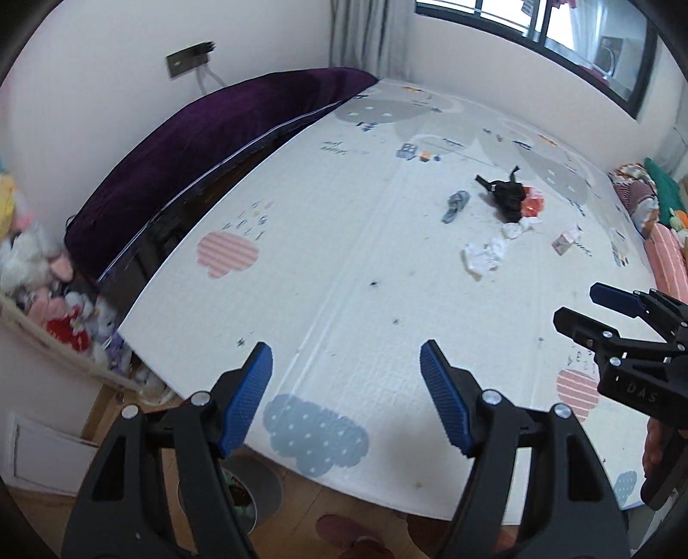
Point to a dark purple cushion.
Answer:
(206,145)

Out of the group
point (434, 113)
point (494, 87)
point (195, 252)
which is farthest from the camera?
point (494, 87)

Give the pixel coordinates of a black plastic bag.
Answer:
(508, 196)

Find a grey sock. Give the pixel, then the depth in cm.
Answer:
[455, 205], 55.4 cm

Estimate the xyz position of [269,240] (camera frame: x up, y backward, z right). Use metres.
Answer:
(0.075, -0.508, -0.152)

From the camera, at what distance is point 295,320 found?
1.373ft

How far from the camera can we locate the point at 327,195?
0.583 meters

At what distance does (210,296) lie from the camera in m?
0.439

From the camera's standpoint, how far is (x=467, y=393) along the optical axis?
7.8 cm

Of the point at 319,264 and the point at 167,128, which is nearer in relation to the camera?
the point at 319,264

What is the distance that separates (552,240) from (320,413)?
0.685m

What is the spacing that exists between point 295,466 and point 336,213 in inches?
18.71

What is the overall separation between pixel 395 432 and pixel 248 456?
61.5 cm

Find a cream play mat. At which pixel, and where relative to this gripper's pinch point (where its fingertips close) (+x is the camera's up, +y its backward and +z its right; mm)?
(344, 257), offset (72, -357, -2)

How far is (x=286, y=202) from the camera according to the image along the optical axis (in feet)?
1.872

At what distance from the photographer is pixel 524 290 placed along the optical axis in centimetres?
45.7

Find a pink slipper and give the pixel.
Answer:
(344,533)

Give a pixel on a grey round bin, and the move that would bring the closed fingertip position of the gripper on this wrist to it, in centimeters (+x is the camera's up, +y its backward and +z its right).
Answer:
(254,486), offset (-47.4, -33.9, -22.3)

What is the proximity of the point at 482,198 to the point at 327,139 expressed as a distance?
0.487m

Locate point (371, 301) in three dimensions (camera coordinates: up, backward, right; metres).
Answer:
(-0.039, -0.441, 0.043)

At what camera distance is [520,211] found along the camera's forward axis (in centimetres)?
52.8

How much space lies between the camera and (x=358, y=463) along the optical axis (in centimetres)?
30.1
